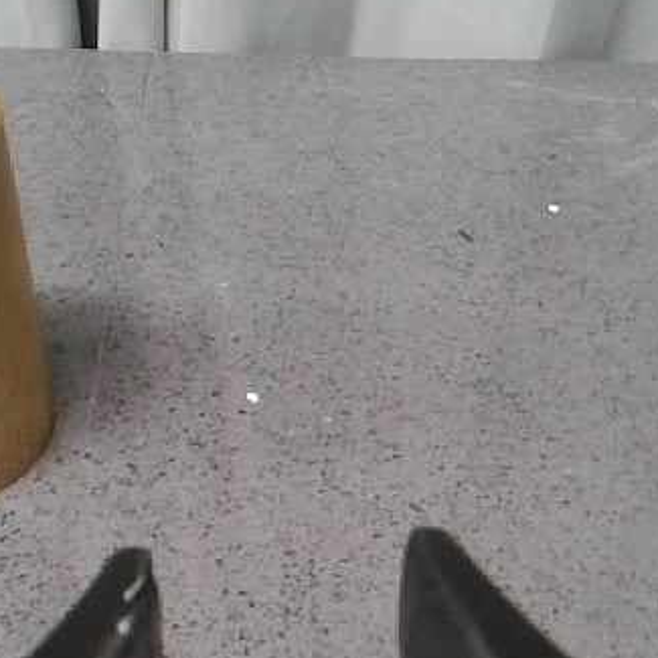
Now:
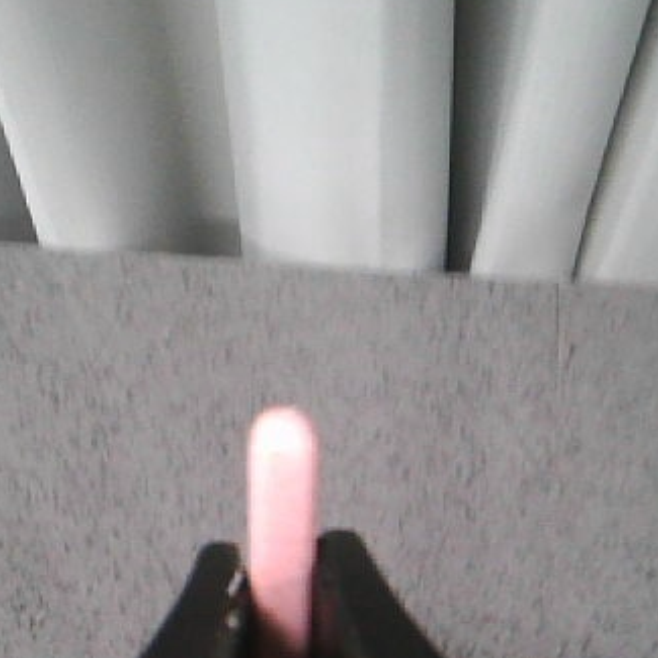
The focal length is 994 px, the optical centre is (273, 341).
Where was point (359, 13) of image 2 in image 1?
out of view
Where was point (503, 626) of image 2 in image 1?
[97, 191]
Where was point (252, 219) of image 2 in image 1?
out of view
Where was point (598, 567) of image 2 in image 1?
[160, 165]
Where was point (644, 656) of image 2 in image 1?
[182, 197]
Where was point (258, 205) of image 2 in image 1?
out of view
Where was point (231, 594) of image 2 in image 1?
on the gripper
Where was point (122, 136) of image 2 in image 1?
out of view
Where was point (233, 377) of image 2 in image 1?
out of view
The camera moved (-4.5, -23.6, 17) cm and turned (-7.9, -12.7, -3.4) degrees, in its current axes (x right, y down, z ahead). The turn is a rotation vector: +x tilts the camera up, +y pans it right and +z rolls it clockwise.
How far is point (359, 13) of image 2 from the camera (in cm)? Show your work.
Match in image 1: out of view, so can't triangulate
Estimated depth: about 33.3 cm
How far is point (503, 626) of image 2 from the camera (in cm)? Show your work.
Match in image 1: (97, 191)
Lens distortion: small
Without the rotation = (97, 191) rotated by (7.9, 12.7, 3.4) degrees = (331, 46)
Parallax in y = 46 - 626 = -580 px
Pixels from centre = 46 - 341 = -295 px
Depth = (focal length * move down - pixels from centre * move ahead) / parallax = (994 * (-23.6) - (-295) * 17) / (-580) = (-23458.4 - (-5015)) / (-580) = -18443.4 / (-580) = 31.8 cm
